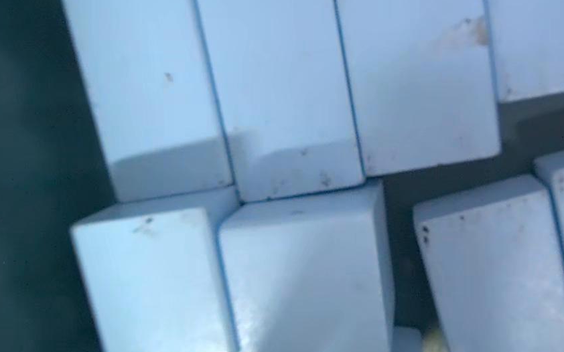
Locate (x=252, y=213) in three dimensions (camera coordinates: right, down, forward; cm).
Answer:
(-0.5, 0.7, 9.5)

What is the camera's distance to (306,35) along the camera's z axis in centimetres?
9.2

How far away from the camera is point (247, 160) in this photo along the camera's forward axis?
10.0 centimetres

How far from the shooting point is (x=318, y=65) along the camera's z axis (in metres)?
0.09

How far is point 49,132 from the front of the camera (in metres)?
0.11

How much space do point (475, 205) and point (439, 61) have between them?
2.9cm

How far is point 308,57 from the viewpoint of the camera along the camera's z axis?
0.09 m

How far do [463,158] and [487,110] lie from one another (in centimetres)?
1.0

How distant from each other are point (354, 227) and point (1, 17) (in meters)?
0.08

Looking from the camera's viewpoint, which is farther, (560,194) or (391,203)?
(391,203)

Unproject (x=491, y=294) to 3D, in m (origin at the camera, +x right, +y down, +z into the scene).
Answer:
(0.045, 0.024, 0.091)

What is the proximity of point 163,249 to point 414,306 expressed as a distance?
0.199 ft

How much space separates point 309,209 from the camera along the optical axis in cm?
8.9

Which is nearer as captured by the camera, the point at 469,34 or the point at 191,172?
the point at 469,34

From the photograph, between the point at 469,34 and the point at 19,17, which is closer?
the point at 469,34

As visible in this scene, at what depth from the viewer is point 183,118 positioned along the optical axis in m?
0.10

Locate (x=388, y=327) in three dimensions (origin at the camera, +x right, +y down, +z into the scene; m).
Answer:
(0.021, 0.028, 0.086)

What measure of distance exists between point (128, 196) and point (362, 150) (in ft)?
0.18

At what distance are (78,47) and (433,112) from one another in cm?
7.6

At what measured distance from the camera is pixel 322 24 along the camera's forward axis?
0.09 m

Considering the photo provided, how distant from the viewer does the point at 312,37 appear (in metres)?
0.09
